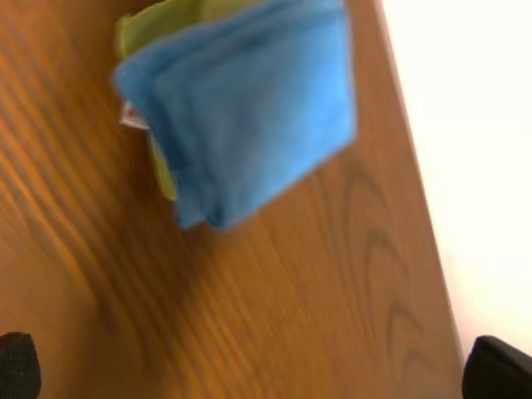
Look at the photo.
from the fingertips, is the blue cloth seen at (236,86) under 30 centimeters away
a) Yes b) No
a) Yes
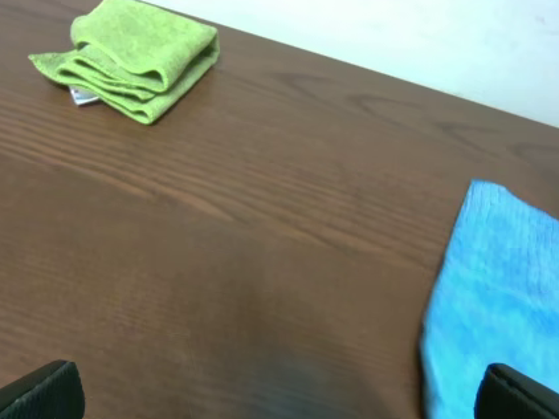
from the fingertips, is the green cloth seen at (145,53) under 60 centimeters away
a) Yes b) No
a) Yes
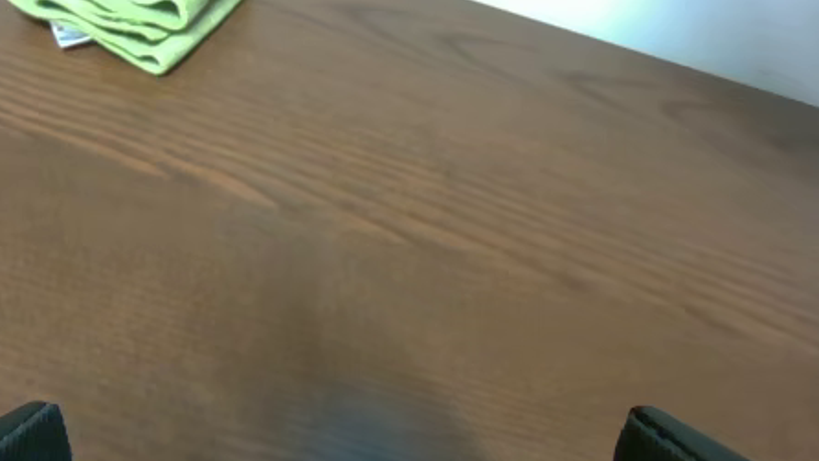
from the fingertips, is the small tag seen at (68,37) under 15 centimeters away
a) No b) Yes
a) No
